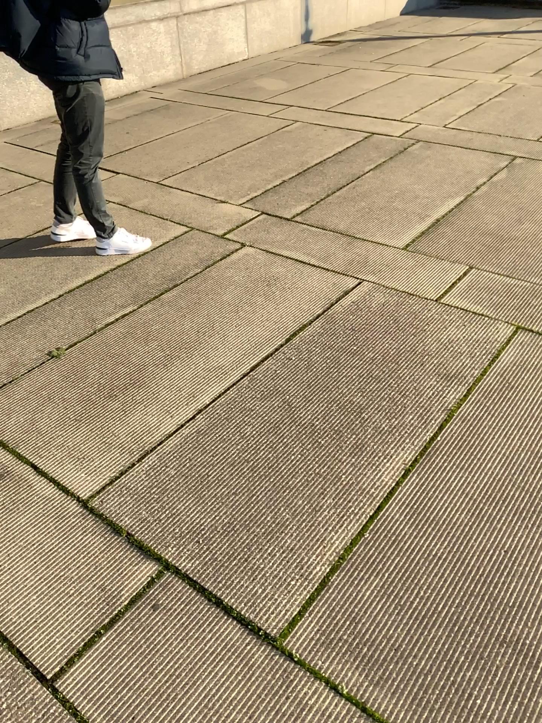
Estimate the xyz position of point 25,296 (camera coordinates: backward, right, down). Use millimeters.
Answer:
(-2881, -1181, -276)

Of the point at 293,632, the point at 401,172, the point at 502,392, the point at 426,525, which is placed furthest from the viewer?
the point at 401,172

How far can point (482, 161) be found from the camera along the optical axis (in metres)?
4.23

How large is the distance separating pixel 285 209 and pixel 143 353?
5.21ft

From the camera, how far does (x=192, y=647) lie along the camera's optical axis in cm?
145

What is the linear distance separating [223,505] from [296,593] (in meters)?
0.36

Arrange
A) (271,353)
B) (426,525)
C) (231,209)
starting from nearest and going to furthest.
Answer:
(426,525), (271,353), (231,209)

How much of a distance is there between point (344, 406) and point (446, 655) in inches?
36.0

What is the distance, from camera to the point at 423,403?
2141 millimetres

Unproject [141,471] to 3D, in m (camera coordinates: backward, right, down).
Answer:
(-1.93, -0.42, 0.38)

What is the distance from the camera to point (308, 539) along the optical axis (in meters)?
1.69

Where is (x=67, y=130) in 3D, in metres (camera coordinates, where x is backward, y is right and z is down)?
(-2.78, -0.94, -1.04)

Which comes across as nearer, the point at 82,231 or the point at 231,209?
the point at 82,231

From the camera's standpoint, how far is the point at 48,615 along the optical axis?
1.54 m

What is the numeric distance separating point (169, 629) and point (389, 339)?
57.2 inches

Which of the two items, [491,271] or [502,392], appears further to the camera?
[491,271]

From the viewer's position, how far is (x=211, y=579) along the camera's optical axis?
1589 mm

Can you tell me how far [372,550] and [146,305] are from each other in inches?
64.4

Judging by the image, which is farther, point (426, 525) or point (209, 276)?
point (209, 276)

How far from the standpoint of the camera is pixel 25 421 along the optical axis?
7.05 ft

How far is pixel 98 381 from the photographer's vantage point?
2340mm

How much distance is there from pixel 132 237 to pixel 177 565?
220 cm

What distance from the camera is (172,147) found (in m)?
4.84
